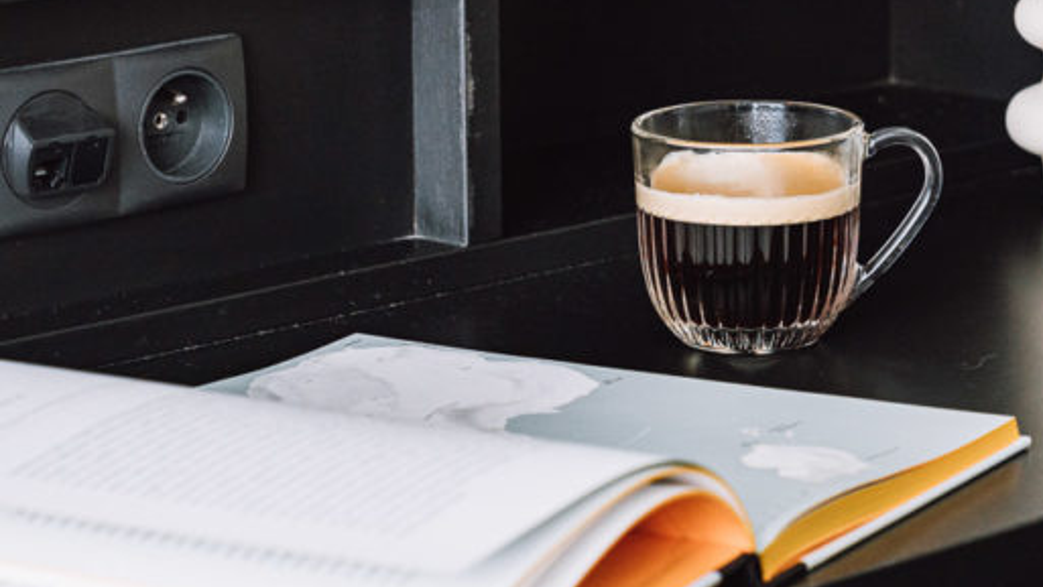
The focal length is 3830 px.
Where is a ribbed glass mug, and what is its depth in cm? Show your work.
Location: (761, 218)
Edges: (643, 254), (940, 165)
Apparent size = √((940 − 643)² + (254 − 165)²) = 310 px
Physical size ≈ 11.4 cm
Depth = focal length × physical size ÷ apparent size = 3830 × 11.4 ÷ 310 = 140.8 cm
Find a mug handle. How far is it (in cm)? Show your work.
Location: (915, 208)
Edges: (852, 301), (919, 135)
Apparent size = √((919 − 852)² + (301 − 135)²) = 179 px
Physical size ≈ 6.9 cm
Depth = focal length × physical size ÷ apparent size = 3830 × 6.9 ÷ 179 = 147.6 cm
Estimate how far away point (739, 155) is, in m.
1.405
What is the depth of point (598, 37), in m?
1.698
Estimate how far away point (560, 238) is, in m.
1.532
